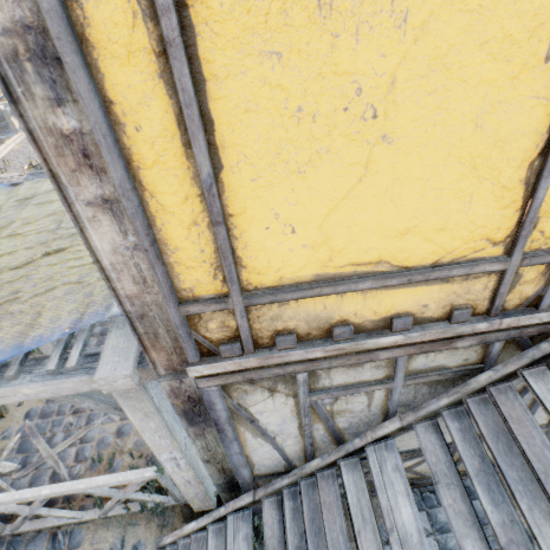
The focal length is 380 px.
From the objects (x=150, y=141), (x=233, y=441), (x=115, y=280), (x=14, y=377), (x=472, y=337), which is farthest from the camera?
(x=233, y=441)

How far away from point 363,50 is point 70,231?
12.0ft

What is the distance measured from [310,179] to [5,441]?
640 centimetres

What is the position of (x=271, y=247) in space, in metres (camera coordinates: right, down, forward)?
(-0.01, -0.16, 2.13)

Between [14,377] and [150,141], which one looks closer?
[150,141]

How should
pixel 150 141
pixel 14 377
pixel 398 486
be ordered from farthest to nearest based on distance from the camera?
1. pixel 398 486
2. pixel 14 377
3. pixel 150 141

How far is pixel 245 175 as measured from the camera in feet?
5.99

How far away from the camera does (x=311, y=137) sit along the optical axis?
5.64ft

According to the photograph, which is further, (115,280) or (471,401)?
(471,401)

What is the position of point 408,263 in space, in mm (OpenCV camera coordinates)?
(839, -78, 2299)

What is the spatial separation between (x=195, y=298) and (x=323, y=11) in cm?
164

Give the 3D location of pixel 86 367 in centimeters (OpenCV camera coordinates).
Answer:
(-137, 67, 296)

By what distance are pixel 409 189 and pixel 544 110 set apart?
2.38 ft

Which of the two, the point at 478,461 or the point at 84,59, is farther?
the point at 478,461

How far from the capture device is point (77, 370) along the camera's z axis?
2.95m

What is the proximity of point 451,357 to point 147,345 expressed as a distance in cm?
229

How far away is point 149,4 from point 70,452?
6.02m

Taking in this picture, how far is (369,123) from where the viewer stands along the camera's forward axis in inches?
66.5

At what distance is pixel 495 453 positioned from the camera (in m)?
2.73

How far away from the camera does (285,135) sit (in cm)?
170

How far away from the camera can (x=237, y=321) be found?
97.3 inches

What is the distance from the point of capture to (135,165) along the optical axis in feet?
5.75

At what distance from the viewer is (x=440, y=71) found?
5.10 ft
